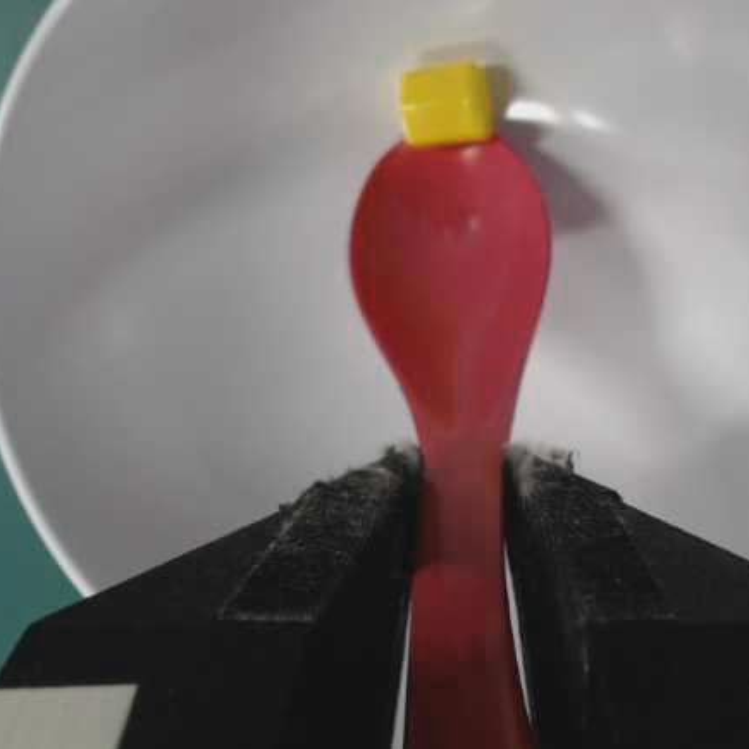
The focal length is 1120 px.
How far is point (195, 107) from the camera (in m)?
0.200
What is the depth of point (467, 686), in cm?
14.7
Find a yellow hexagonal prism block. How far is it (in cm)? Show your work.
Position in the image: (446, 104)
Edges: (400, 109), (489, 100)
Size in pixels = sqrt((489 - 400)^2 + (109 - 100)^2) = 89 px
Actual size ≈ 1.5 cm
Depth = focal length * actual size / size in pixels = 1120 * 1.5 / 89 = 18.9 cm
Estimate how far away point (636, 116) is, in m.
0.200
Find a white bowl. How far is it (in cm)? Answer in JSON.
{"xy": [160, 345], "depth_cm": 21.1}
